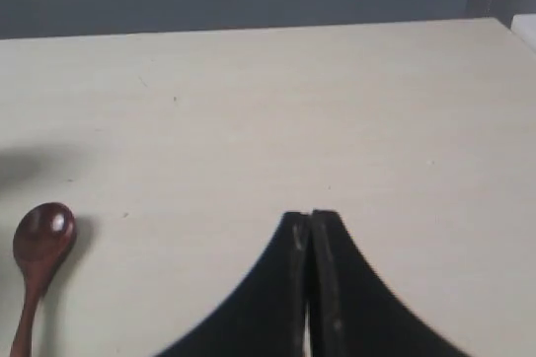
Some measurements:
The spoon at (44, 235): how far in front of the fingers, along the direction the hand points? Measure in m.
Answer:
0.192
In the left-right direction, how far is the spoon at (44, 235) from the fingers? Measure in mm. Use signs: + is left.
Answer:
185
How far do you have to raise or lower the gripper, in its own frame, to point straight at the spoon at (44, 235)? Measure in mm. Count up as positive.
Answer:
-125
